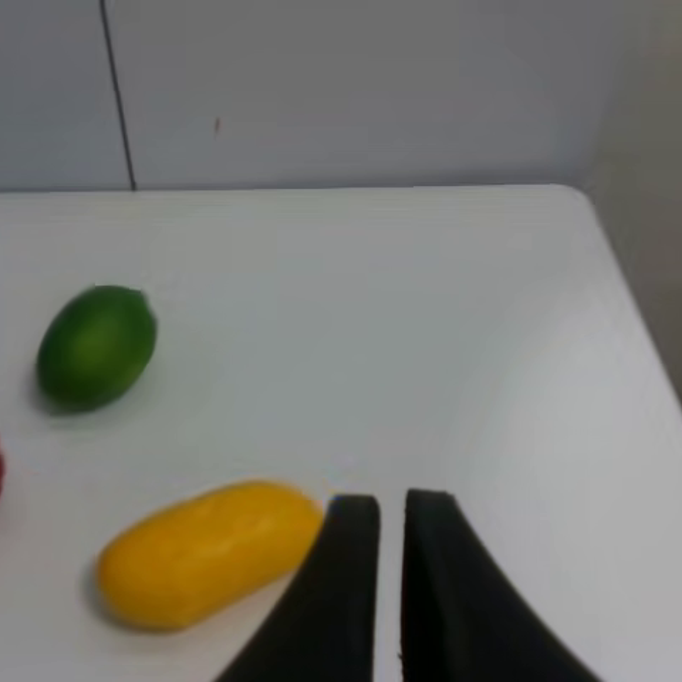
**Figure out whether the yellow-orange mango @ (209,551) lies left or right of the hand. Tell me briefly.**
The yellow-orange mango @ (209,551)? left.

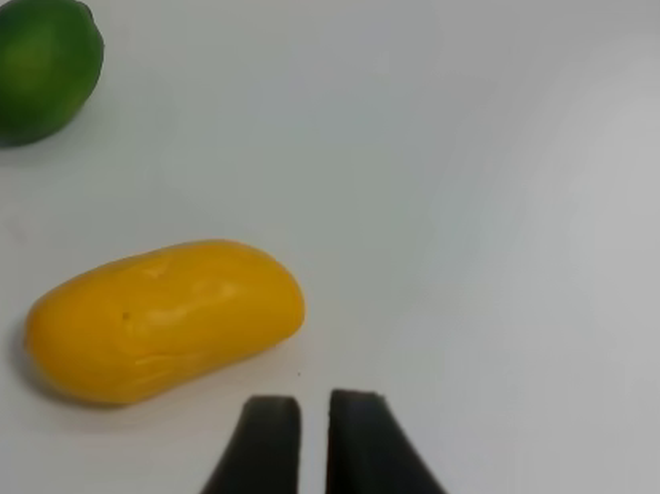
**Figure out whether the mango lies left or right of the hand. Tell me briefly.**
The mango? left.

